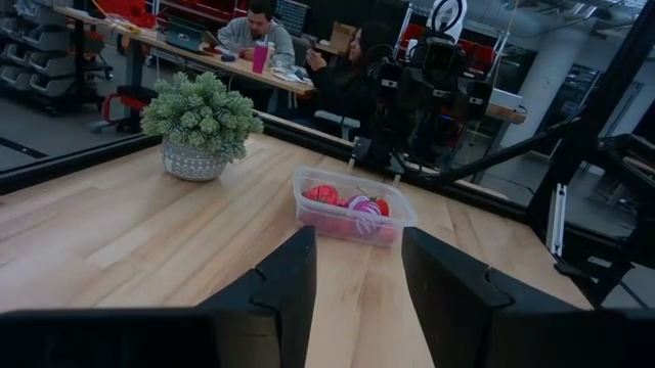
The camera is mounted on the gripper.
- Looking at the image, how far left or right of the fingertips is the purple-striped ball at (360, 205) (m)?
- 0.031 m right.
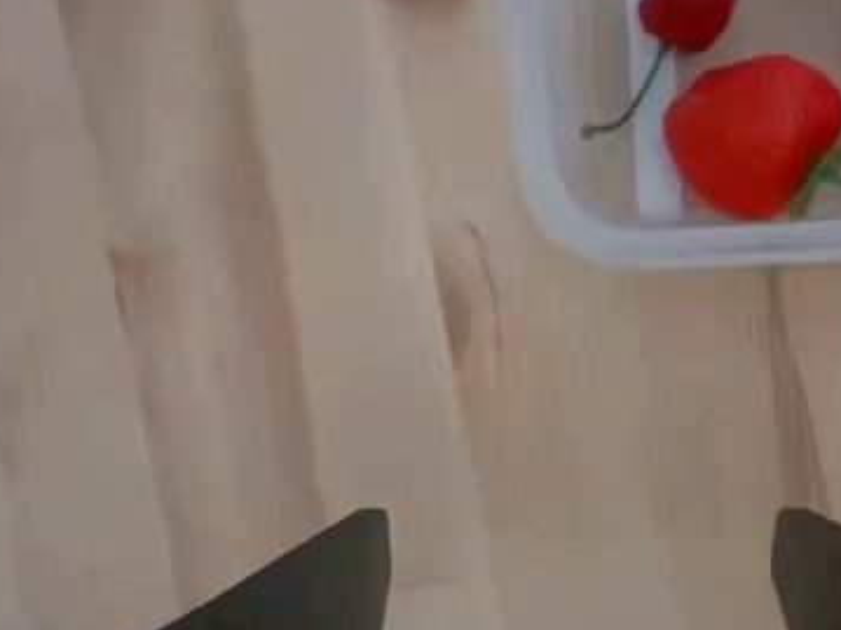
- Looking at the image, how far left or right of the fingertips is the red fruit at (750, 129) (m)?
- 0.043 m right.
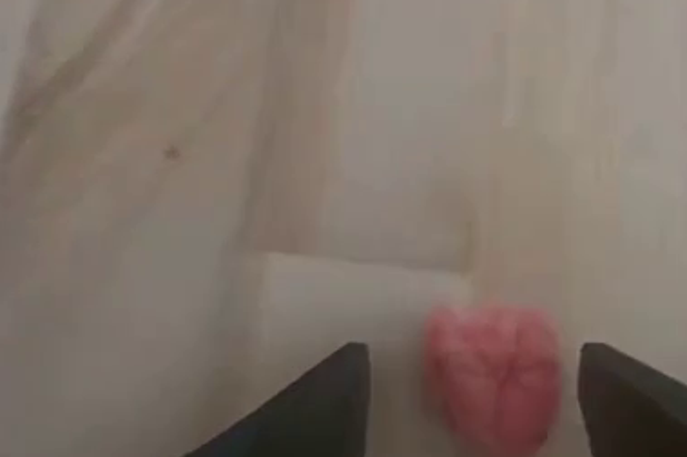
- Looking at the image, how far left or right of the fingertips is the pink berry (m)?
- 0.002 m right.
